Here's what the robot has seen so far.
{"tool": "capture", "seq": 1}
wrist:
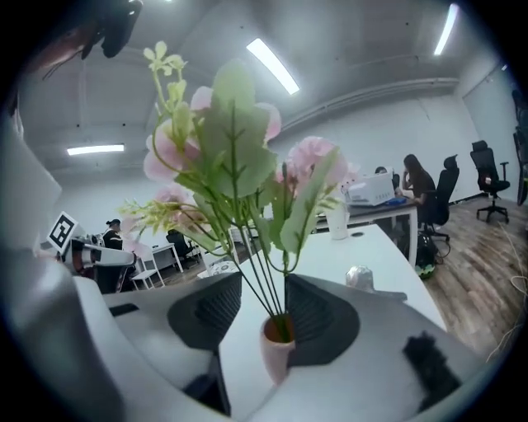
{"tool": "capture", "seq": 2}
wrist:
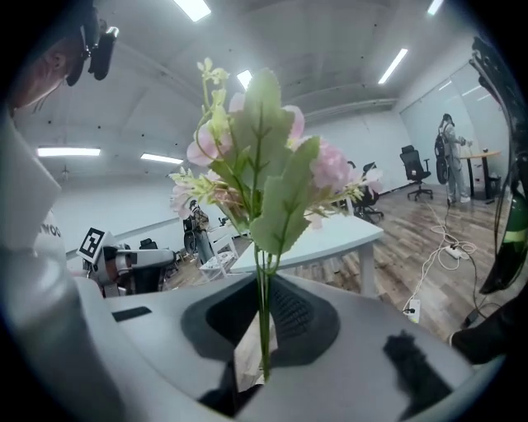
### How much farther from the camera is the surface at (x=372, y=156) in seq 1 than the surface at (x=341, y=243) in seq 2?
1806 millimeters

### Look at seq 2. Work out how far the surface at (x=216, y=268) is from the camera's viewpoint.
1328 millimeters

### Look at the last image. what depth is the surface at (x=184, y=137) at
2943 millimeters

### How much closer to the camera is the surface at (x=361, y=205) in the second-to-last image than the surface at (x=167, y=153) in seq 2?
1904 millimeters

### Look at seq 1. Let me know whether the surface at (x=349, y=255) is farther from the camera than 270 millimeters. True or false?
true

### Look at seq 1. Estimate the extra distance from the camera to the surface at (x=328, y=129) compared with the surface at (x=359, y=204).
1622 millimeters

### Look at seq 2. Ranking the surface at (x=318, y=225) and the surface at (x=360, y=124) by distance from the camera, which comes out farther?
the surface at (x=360, y=124)

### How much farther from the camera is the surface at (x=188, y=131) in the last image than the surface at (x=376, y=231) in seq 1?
2321 millimeters

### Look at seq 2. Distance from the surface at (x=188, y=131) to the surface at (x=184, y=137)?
292 millimeters

